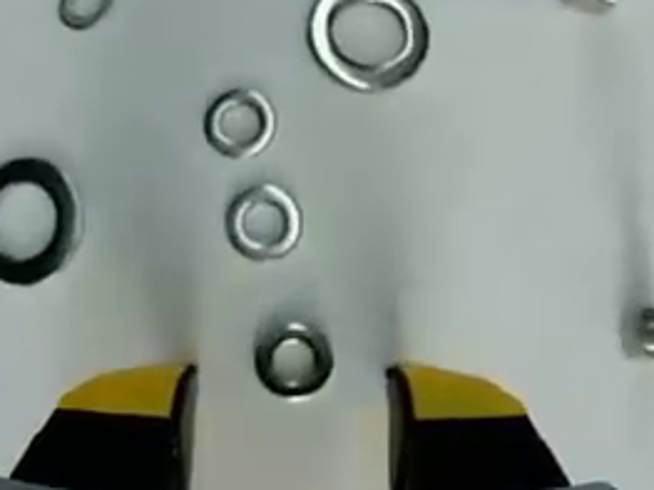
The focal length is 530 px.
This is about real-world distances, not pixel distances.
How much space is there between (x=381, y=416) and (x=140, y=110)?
10.2 cm

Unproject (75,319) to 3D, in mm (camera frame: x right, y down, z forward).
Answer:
(-64, 22, 126)

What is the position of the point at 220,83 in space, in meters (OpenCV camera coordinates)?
(-0.029, -0.043, 0.136)

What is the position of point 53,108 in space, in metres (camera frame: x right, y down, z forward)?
(-0.077, -0.037, 0.131)

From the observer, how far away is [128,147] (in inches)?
5.18

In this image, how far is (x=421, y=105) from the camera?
139 millimetres

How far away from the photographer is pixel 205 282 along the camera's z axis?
5.10 inches

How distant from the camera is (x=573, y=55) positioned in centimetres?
14.5

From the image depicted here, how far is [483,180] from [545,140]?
24mm

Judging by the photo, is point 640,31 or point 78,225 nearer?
point 78,225

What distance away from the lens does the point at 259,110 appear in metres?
0.135

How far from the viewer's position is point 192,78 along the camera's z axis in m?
0.135

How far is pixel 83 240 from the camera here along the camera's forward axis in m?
0.128

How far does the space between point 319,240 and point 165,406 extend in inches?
2.31

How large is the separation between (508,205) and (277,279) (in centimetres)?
6.4

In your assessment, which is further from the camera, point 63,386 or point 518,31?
point 518,31

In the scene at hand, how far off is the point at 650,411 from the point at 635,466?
1.7 centimetres

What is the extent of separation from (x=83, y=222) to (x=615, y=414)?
159 mm

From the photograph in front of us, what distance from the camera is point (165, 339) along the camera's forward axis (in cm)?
12.7

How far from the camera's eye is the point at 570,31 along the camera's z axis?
0.480 feet
